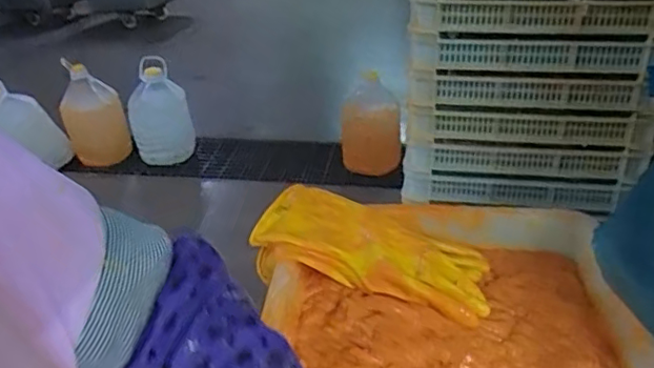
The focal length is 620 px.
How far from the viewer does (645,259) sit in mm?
687

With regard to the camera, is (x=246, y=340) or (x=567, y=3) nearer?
(x=246, y=340)

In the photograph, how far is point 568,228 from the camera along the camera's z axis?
2.727ft

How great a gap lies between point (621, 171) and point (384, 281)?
2.184 ft

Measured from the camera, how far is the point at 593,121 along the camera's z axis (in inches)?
46.81

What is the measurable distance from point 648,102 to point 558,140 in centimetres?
17.8

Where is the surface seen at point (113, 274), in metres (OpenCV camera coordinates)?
(-0.125, 0.053, 0.359)

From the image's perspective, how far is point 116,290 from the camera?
35.8 centimetres

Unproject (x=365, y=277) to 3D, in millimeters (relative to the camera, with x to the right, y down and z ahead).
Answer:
(48, 117, 777)

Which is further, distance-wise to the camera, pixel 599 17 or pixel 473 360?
pixel 599 17

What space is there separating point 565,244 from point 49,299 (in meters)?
0.71

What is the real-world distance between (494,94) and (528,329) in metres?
0.65

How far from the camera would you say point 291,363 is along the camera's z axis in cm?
38.6

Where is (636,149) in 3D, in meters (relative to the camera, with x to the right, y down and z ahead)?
(0.591, -0.065, 1.178)

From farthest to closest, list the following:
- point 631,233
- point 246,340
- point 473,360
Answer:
point 631,233 > point 473,360 > point 246,340

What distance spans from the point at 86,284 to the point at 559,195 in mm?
1061

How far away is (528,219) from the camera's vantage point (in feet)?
2.84

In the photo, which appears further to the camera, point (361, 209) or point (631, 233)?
point (361, 209)

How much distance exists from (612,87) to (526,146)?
196mm

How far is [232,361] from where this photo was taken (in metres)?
0.37

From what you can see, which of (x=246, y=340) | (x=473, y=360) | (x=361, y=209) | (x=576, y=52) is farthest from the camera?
(x=576, y=52)

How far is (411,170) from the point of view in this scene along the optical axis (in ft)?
4.06

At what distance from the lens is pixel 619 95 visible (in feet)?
3.92
